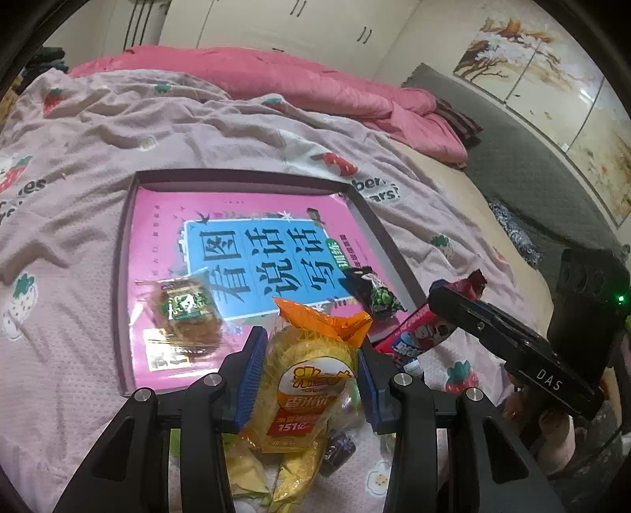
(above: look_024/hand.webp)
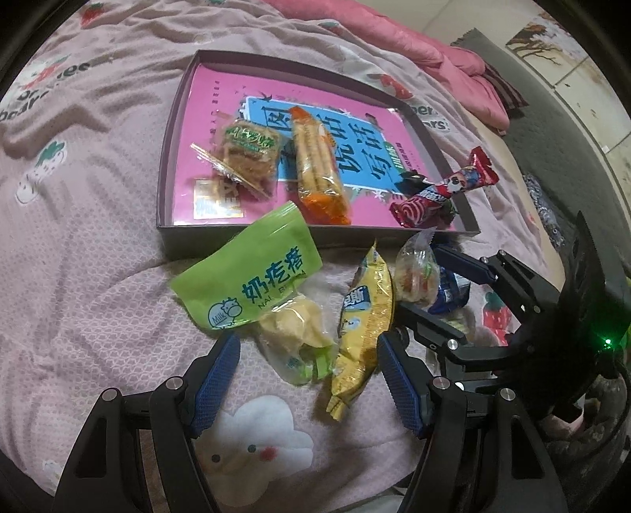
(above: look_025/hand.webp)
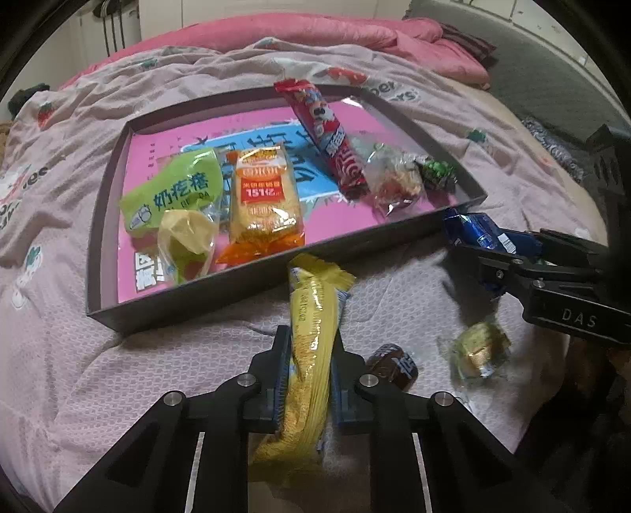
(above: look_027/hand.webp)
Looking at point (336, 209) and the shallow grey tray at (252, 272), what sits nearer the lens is the shallow grey tray at (252, 272).
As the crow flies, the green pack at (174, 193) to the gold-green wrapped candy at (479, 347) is 8.0 in.
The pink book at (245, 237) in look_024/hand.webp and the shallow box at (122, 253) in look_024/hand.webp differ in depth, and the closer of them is the shallow box.
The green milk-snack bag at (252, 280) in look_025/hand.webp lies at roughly 4.5 in from the camera.
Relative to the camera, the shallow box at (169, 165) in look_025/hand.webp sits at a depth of 4.7 in.
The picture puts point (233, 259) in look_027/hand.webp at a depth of 4.9 in.
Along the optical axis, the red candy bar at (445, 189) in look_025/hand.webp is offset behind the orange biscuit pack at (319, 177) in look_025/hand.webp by 1.3 in.
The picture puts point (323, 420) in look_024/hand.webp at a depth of 4.0 in.
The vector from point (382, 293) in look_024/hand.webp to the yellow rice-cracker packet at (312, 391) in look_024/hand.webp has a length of 6.3 in.
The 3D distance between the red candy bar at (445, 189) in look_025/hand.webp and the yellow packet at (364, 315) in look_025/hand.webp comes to 5.3 in.
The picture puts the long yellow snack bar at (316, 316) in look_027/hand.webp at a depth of 4.1 in.
